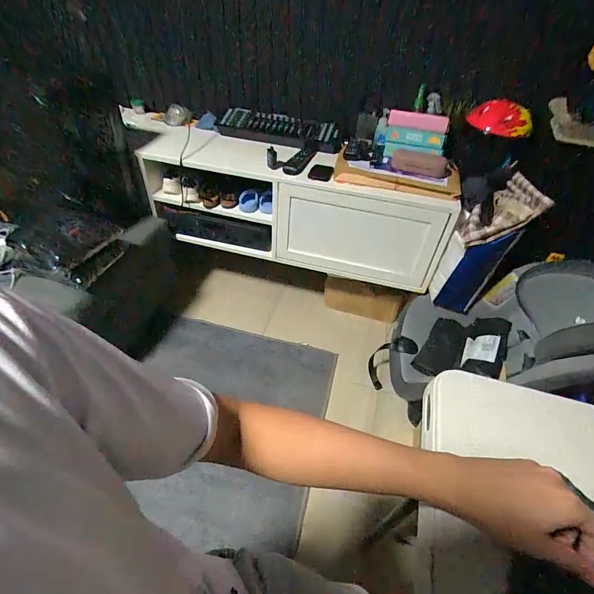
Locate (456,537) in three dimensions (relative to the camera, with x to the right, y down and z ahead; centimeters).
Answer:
(16.7, 25.1, 36.0)

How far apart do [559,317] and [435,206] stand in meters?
0.52

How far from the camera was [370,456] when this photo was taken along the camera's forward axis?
35.8 cm

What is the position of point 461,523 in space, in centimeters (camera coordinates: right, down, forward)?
(17.3, 23.8, 36.3)

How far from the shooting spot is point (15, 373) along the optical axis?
20.4 cm

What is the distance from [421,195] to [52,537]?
3.626 ft

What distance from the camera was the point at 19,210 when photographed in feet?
3.73

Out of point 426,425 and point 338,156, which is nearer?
point 426,425

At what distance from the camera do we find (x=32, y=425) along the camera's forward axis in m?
0.20

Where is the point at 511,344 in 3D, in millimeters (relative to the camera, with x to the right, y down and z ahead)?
(697, 153, 1121)

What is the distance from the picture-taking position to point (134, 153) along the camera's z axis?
1184 millimetres

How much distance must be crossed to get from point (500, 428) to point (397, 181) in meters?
0.80

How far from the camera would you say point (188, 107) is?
1.44m

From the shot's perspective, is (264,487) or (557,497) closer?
(557,497)

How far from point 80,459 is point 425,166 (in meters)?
1.17

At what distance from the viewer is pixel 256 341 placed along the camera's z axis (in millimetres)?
1416

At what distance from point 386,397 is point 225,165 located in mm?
994

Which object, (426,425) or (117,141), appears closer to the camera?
(426,425)

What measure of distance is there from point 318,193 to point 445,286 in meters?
0.54

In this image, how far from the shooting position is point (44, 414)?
0.698 feet

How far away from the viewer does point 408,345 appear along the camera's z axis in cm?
122.2

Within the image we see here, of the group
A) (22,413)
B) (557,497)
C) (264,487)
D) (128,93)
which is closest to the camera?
(22,413)

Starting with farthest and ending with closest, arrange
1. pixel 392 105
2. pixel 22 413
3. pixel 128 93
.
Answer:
pixel 128 93, pixel 392 105, pixel 22 413
